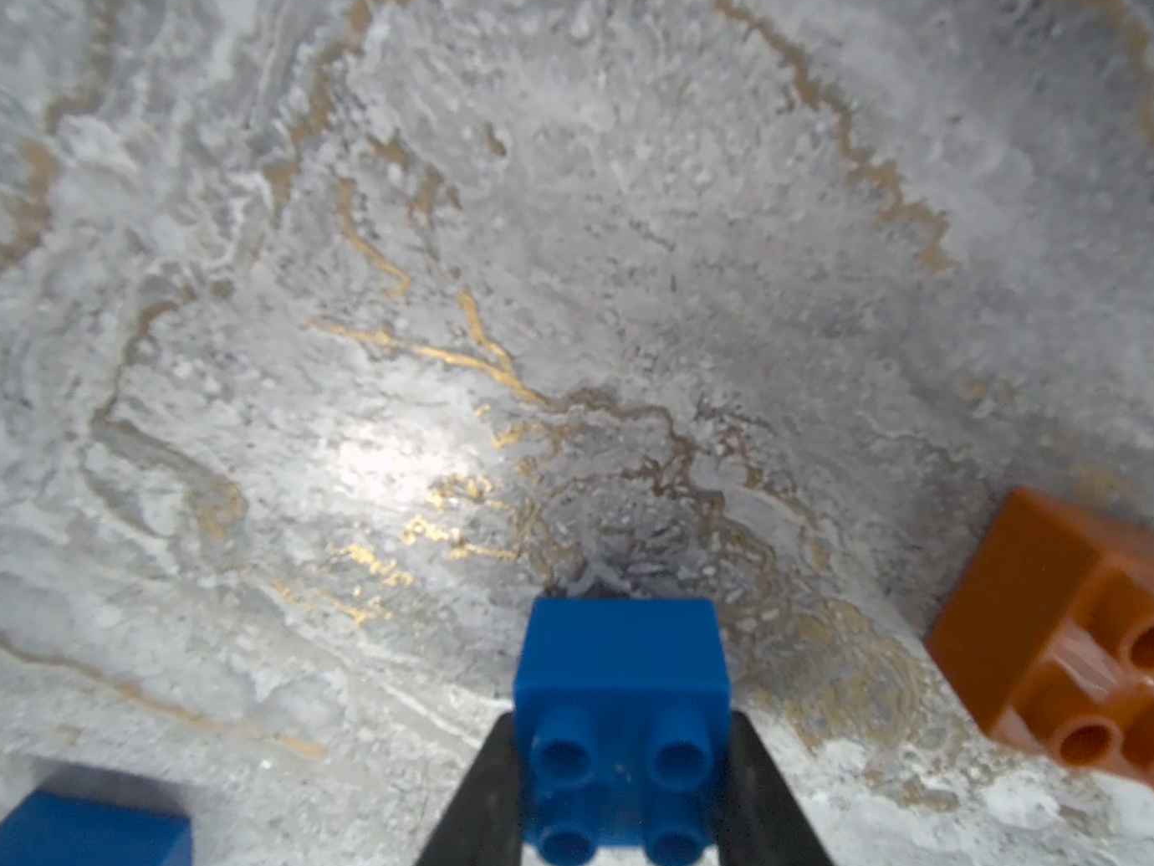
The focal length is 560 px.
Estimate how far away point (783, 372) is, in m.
0.087
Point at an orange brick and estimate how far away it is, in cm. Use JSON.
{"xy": [1100, 643], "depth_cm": 7.6}
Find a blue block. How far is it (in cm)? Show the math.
Position in the image: (620, 689)
Endpoints: (516, 733), (728, 734)
Apparent span = sqrt((728 - 516)^2 + (734 - 733)^2) = 212 px
Real span ≈ 3.0 cm
Depth = focal length * real span / apparent span = 560 * 3.0 / 212 = 7.9 cm
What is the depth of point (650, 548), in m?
0.096
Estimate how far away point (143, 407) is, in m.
0.087
